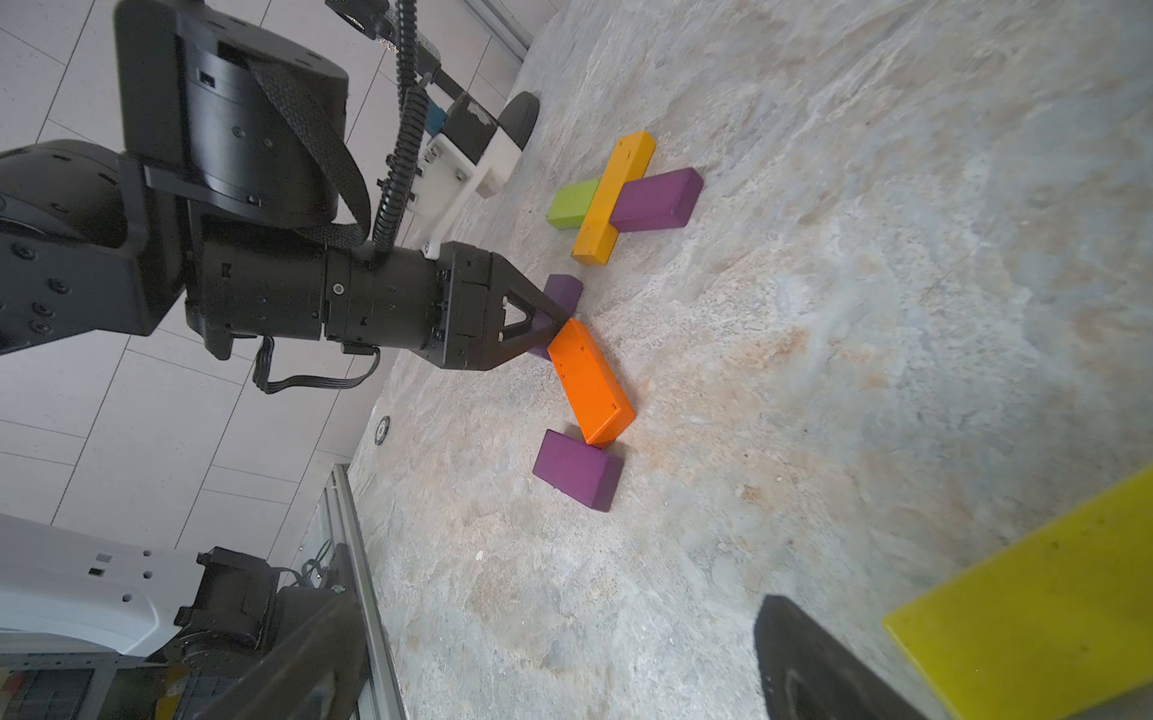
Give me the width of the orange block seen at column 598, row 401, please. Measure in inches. around 1.3 inches
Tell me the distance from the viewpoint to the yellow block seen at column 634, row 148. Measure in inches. around 11.6 inches
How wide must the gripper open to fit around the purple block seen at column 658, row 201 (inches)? around 1.3 inches
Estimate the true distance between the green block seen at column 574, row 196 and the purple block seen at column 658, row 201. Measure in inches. around 4.3 inches
